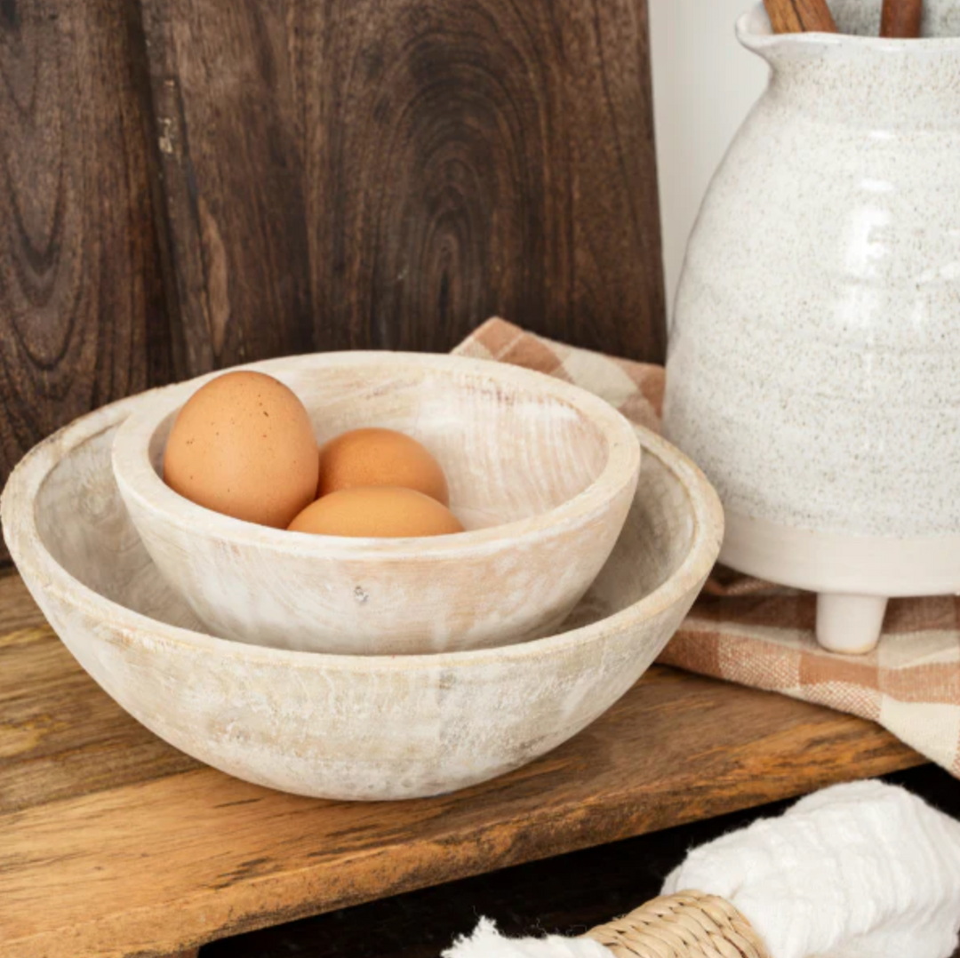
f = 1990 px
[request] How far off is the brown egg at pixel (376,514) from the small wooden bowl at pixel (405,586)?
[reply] 0.040 m
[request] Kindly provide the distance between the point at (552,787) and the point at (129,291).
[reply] 0.280 m
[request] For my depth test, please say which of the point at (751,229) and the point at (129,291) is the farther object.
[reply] The point at (129,291)
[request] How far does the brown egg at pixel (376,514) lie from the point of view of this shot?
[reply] 0.616 m
